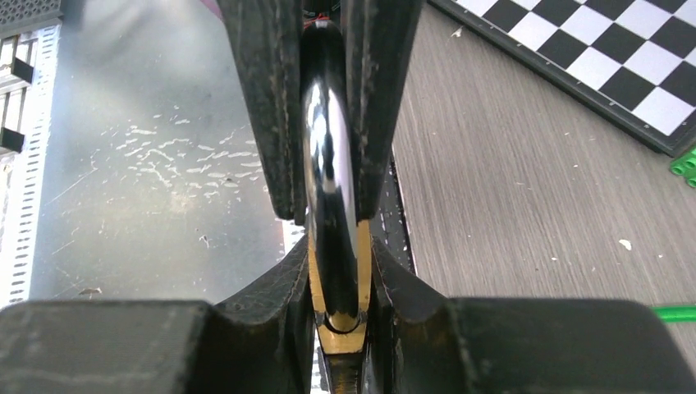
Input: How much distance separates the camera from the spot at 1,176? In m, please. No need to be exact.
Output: 0.49 meters.
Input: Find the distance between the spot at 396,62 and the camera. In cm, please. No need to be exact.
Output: 5 centimeters.
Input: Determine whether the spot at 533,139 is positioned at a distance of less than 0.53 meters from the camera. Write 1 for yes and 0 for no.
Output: 1
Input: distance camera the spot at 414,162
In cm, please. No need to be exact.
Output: 38 centimeters.
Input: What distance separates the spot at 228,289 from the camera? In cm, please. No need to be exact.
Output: 38 centimeters.
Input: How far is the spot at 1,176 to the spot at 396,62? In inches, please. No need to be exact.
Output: 26 inches.
